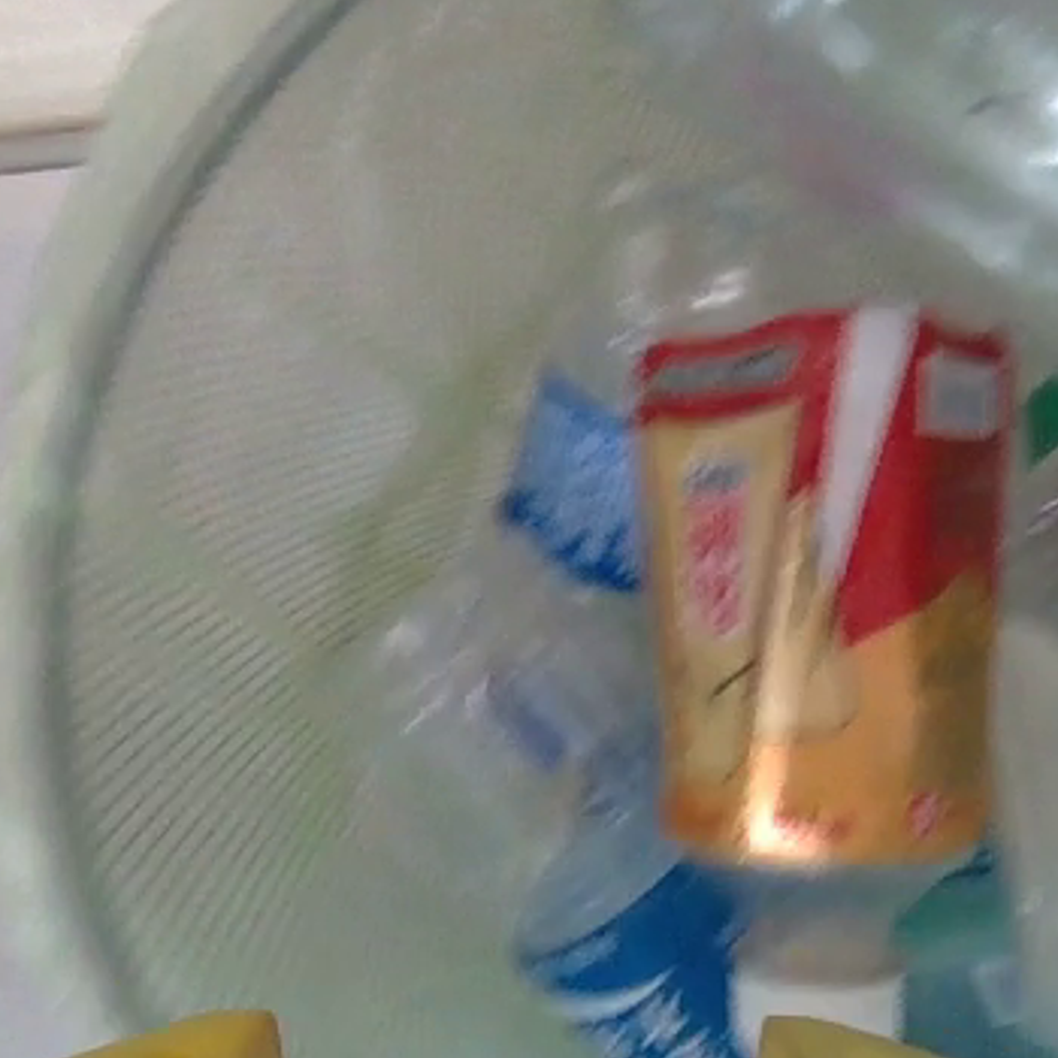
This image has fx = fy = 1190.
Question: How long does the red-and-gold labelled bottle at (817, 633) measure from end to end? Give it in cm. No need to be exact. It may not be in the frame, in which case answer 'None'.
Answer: Roughly 9 cm.

